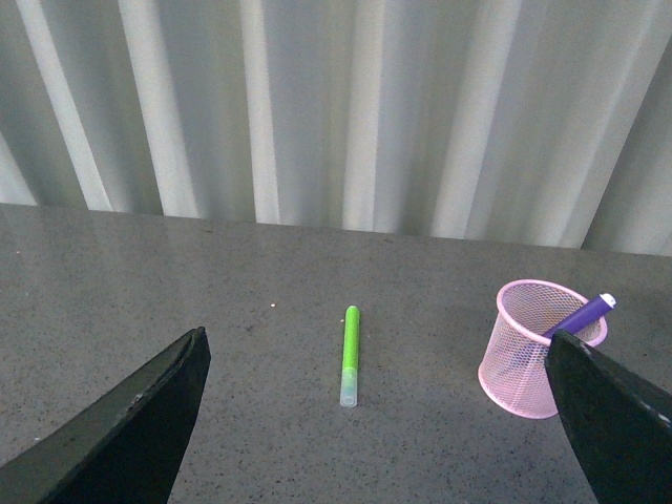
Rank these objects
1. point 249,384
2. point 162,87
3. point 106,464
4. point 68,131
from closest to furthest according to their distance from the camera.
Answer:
point 106,464 → point 249,384 → point 162,87 → point 68,131

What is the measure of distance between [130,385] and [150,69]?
59.7 centimetres

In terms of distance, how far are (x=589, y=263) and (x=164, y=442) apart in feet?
2.282

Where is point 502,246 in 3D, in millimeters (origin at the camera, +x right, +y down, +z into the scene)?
(265, -19, 664)

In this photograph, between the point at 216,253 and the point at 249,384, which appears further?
the point at 216,253

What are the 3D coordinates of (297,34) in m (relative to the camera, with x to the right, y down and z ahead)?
(-0.050, -0.293, 0.544)

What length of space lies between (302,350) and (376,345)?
0.262ft

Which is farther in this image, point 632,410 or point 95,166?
point 95,166

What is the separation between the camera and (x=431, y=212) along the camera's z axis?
68.3cm

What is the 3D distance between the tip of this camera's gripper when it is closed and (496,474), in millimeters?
305

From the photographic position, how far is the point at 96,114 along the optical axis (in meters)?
0.618

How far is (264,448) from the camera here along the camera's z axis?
1.135 ft

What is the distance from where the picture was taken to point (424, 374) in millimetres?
425

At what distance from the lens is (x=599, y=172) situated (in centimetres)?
59.8

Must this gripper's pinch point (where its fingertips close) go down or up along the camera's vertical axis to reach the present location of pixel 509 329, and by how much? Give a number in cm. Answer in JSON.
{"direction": "down", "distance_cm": 3.9}

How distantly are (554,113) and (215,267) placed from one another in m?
0.523

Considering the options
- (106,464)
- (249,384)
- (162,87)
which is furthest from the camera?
(162,87)

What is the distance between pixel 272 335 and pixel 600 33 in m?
0.546

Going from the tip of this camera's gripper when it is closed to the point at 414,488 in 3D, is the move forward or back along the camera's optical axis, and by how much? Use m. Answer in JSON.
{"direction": "forward", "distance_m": 0.221}

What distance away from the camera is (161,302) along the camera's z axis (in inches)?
19.85

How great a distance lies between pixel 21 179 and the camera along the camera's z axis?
0.688m

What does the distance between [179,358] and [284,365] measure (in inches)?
13.94

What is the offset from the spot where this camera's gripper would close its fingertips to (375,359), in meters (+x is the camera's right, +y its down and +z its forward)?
(0.033, 0.085, 0.338)

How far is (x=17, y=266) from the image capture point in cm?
55.8

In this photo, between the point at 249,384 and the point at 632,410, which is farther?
the point at 249,384

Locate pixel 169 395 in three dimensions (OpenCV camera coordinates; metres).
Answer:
(-0.032, 0.026, 0.080)

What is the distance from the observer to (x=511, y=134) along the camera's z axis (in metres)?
0.595
